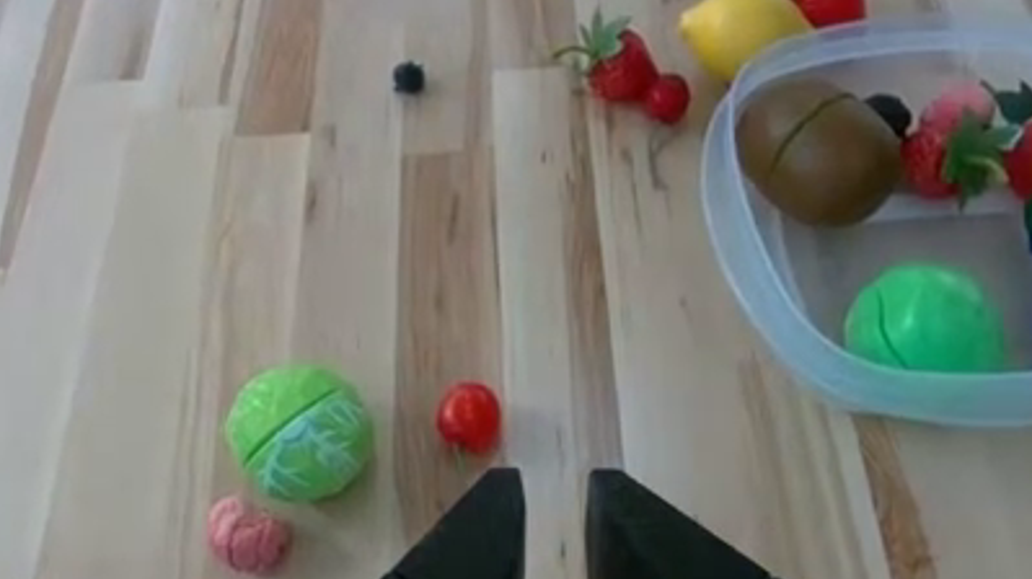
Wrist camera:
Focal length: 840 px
Q1. If you average the pixel positions of the green cabbage and the small red tomato at column 466, row 420, is the result to the right or left of the green cabbage?
A1. right

Q2. Suppose an object were set at the exact midpoint of the green cabbage and the small red tomato at column 466, row 420. Would it show up right of the green cabbage in the image?
A2. yes

Q3. After applying np.flipud to the image, which would appear higher, the dark berry or the green cabbage?
A3. the green cabbage

